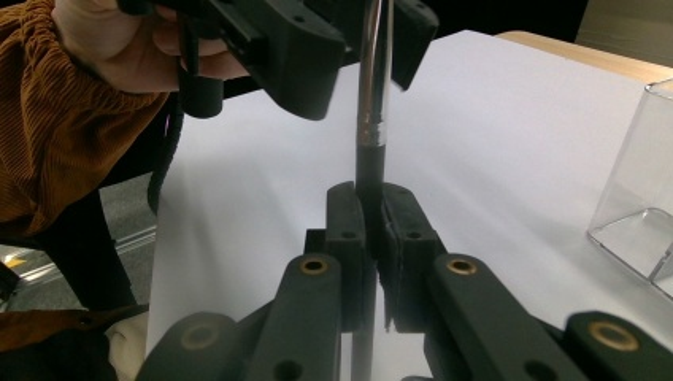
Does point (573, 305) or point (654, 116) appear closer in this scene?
point (654, 116)

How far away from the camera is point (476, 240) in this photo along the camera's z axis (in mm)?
234

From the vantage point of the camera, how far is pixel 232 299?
22.8 cm

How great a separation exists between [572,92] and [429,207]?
0.232 meters

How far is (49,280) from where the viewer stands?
3.841 ft

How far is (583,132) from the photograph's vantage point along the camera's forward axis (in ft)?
1.007

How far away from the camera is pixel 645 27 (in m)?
1.216

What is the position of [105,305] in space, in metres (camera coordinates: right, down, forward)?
(-0.307, 0.155, 0.456)

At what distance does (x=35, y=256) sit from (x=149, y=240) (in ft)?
1.438

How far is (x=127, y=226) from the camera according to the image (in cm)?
133.7

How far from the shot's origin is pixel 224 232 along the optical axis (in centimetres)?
28.0

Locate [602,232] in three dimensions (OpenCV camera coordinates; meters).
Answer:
(0.164, 0.027, 0.210)

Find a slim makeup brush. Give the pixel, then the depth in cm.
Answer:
(370,96), 7.4 cm

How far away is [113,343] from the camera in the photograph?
1.035ft

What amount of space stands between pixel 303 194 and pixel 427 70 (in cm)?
27.8

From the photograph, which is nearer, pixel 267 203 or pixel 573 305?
pixel 573 305

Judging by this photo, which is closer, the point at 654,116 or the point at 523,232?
the point at 654,116

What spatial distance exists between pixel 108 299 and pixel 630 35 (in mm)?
1758
